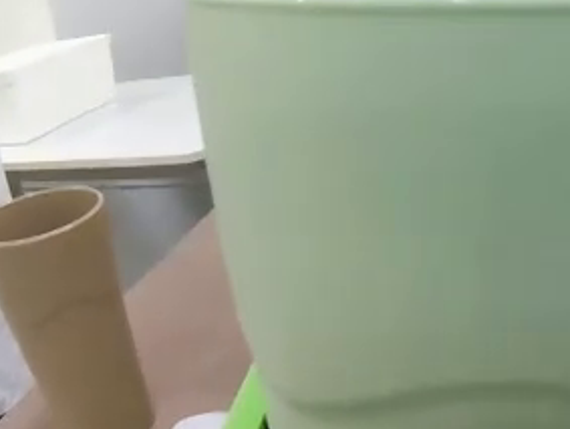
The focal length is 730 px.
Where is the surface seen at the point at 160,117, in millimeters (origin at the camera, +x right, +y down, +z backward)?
(-243, -181, -1394)

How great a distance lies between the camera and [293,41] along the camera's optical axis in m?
0.06

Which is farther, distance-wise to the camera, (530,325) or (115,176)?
(115,176)

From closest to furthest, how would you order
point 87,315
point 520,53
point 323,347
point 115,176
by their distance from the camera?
point 520,53 < point 323,347 < point 87,315 < point 115,176

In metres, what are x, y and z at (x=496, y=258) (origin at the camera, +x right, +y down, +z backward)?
(0.020, 0.004, -0.066)

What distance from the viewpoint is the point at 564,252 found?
2.56 inches

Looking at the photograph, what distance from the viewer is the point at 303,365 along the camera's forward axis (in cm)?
8.4

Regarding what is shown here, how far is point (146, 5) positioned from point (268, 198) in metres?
2.43

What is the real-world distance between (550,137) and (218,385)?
0.48 meters

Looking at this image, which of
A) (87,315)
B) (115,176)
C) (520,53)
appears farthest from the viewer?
(115,176)

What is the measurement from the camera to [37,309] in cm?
41.1

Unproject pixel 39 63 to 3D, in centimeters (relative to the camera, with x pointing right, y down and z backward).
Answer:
(-51.0, -29.2, -142.4)

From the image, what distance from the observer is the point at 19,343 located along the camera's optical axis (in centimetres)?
43.2

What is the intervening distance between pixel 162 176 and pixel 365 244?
1167mm

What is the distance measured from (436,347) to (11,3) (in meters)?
2.09

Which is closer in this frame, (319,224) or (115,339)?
(319,224)

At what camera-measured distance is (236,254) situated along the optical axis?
0.09 meters

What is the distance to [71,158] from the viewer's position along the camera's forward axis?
1.22 metres

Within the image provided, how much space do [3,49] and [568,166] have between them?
214.2cm

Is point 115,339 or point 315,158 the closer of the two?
point 315,158

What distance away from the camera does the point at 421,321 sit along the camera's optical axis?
7.2cm

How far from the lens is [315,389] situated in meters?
0.09
